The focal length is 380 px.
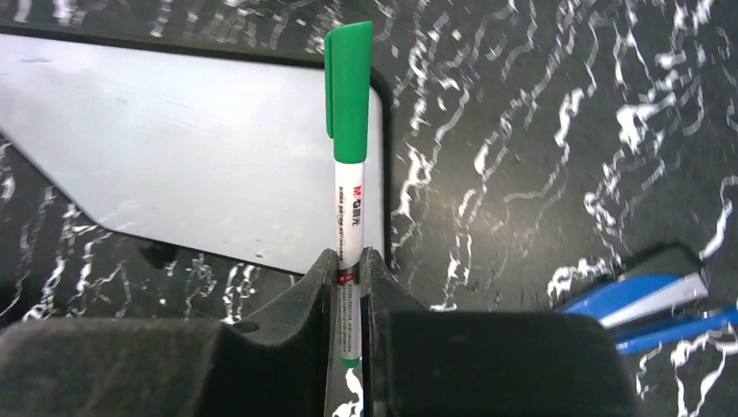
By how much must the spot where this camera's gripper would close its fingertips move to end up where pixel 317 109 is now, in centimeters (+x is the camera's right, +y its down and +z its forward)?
(-1.7, -6.6, 2.9)

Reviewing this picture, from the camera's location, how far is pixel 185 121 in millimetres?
211

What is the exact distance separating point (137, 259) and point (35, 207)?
0.471 ft

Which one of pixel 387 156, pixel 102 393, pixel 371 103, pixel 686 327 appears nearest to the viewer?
pixel 102 393

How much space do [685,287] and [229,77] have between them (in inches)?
13.68

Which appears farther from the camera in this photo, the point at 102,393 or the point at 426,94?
the point at 426,94

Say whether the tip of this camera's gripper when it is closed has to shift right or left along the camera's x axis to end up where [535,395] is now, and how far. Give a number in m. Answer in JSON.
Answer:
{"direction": "right", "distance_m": 0.021}

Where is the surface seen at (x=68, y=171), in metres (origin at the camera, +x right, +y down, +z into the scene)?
(-0.239, -0.033, 0.295)

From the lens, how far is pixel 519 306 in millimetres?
326

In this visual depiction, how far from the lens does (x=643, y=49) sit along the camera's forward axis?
1.068 feet

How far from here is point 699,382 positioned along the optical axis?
30.1 centimetres

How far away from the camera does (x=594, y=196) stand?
0.323m

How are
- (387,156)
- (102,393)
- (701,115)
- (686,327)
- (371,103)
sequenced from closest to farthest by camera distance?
1. (102,393)
2. (371,103)
3. (387,156)
4. (686,327)
5. (701,115)

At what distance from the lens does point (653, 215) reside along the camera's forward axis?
315 mm

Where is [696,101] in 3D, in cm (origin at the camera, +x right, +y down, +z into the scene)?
(27.7, -9.5, 31.6)

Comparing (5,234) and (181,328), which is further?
(5,234)

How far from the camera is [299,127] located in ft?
0.626

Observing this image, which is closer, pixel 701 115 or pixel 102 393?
pixel 102 393

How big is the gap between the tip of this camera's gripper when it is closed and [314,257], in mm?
156

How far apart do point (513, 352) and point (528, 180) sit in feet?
1.084

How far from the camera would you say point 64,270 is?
40.2 cm

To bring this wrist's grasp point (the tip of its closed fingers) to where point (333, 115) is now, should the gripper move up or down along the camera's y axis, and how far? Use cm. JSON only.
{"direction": "up", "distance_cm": 4.8}

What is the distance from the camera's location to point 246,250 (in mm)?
324

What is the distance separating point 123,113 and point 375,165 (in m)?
0.154

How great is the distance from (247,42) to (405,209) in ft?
0.784

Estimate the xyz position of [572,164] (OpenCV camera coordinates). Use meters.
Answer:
(0.177, -0.042, 0.328)

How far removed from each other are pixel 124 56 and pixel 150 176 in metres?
0.107
